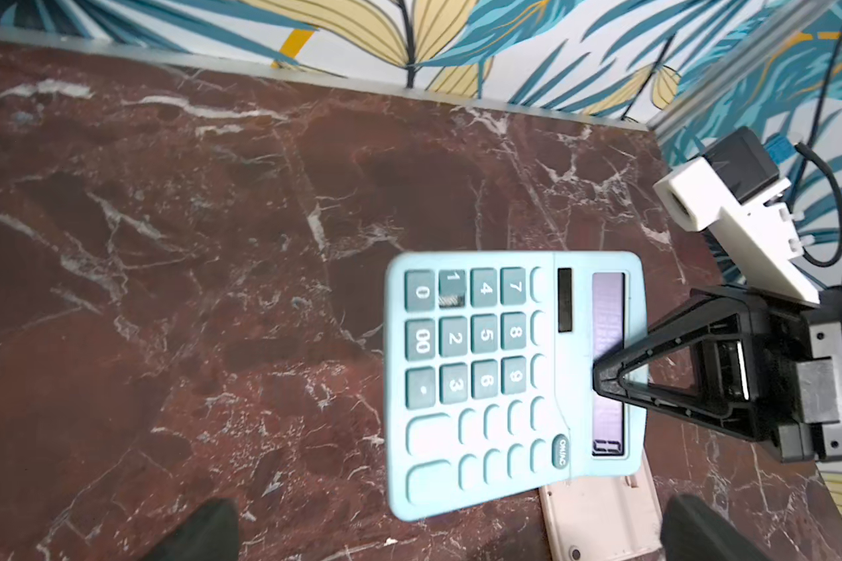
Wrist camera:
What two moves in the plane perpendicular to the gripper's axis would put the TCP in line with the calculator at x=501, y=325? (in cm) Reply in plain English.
To line the gripper up with the calculator at x=501, y=325 in its own frame, it should move 2.6 centimetres right and 4.1 centimetres down.

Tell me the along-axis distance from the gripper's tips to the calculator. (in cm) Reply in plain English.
The fingertips would come level with the calculator after a forward move of 12.6 centimetres.

